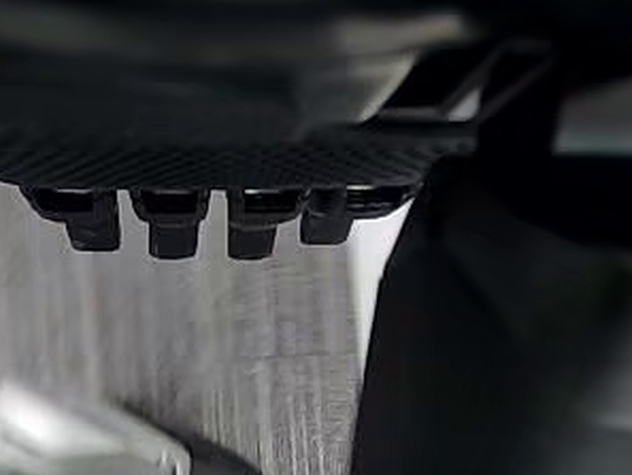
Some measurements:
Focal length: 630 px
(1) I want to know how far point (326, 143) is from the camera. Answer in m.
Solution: That's 0.068 metres.
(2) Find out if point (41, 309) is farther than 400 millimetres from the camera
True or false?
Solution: True
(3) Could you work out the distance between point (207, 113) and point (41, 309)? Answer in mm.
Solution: It's about 539 millimetres.
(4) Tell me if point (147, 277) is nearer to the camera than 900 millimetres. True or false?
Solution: True
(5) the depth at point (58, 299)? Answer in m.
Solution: I'd estimate 0.546 metres.
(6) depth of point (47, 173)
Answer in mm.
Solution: About 75 millimetres from the camera.
